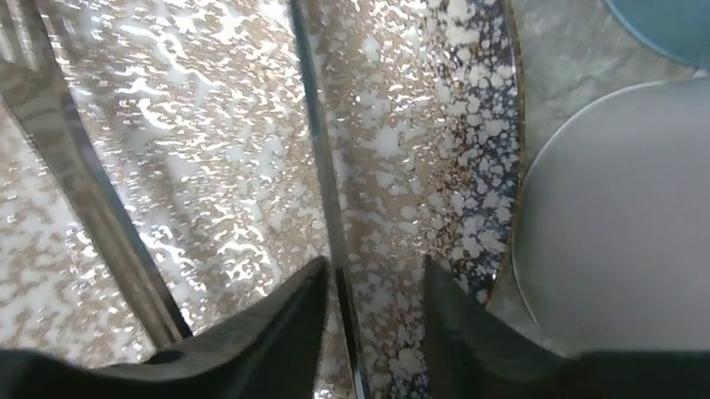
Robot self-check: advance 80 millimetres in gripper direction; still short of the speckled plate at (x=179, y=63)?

nope

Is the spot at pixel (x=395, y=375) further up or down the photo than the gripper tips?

down

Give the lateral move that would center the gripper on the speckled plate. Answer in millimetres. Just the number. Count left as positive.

+58

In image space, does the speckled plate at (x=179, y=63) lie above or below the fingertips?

above

